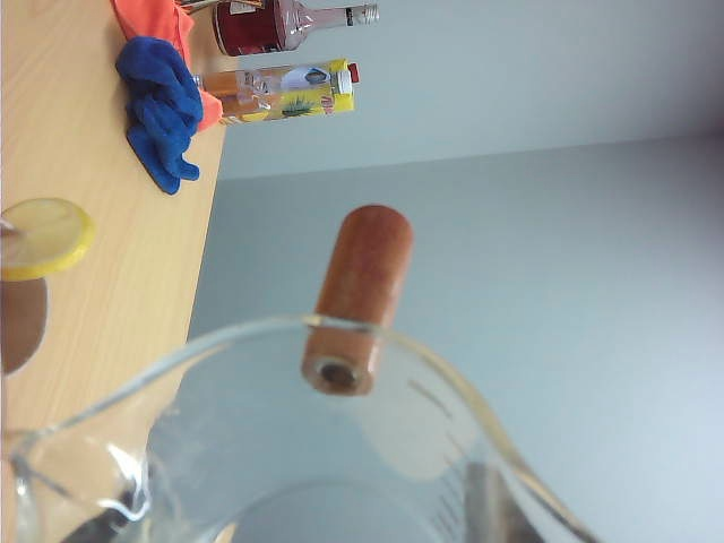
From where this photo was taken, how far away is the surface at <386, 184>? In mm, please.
2376 mm.
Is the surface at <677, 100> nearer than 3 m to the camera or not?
Yes.
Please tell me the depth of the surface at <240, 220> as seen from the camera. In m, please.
2.351 m.
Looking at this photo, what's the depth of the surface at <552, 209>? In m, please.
2.199 m.
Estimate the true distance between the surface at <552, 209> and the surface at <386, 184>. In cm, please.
73.7 cm.
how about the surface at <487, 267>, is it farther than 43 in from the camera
Yes.
